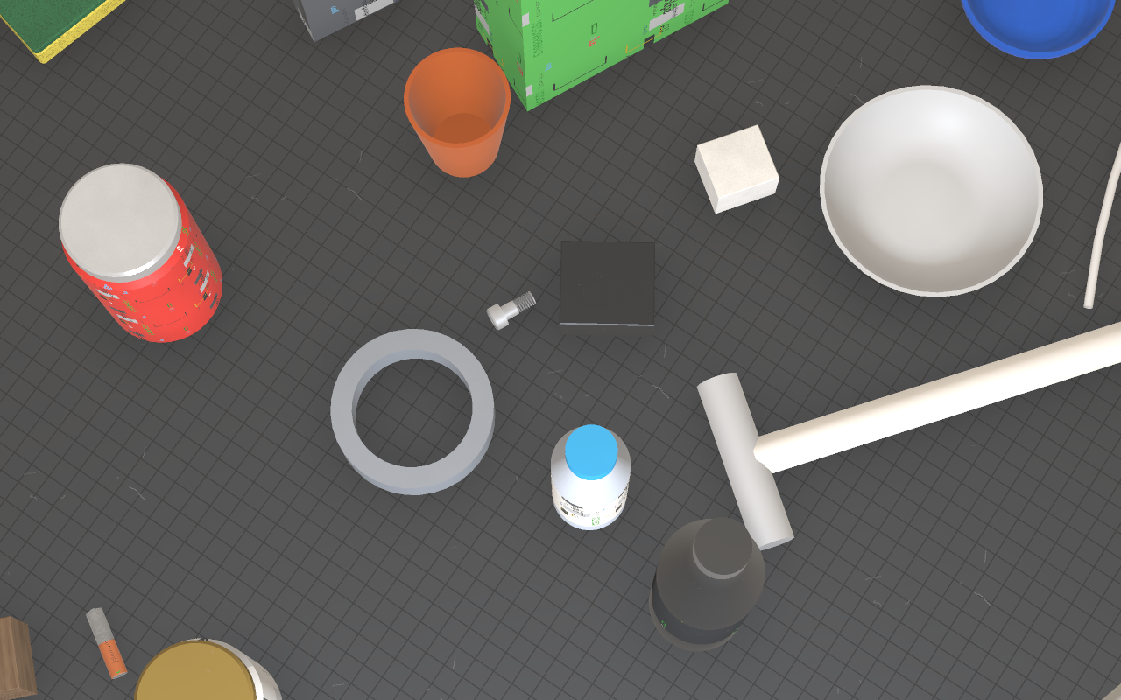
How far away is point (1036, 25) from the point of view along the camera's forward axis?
1.380 metres

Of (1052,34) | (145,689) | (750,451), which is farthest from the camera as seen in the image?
(1052,34)

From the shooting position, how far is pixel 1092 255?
1.340 m

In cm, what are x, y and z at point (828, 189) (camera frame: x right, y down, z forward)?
(17.2, -10.3, 132.6)

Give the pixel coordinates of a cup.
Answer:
(458, 108)

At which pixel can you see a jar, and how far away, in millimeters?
(140,252), 1194 millimeters

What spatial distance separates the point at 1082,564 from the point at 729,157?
341 millimetres

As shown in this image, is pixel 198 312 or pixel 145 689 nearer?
pixel 145 689

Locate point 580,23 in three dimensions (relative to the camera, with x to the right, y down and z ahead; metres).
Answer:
(0.012, -0.202, 1.278)

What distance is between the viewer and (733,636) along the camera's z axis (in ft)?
4.215

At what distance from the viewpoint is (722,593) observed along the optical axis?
3.667 ft

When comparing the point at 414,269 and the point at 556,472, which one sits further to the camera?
the point at 414,269

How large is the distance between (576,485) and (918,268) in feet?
0.960

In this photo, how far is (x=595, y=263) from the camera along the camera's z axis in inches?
51.77

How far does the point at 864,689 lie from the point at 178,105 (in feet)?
1.922

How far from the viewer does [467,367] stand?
1.303 meters

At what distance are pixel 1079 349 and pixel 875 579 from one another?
194 mm

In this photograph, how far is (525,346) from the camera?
1.331 metres

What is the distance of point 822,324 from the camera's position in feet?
4.376
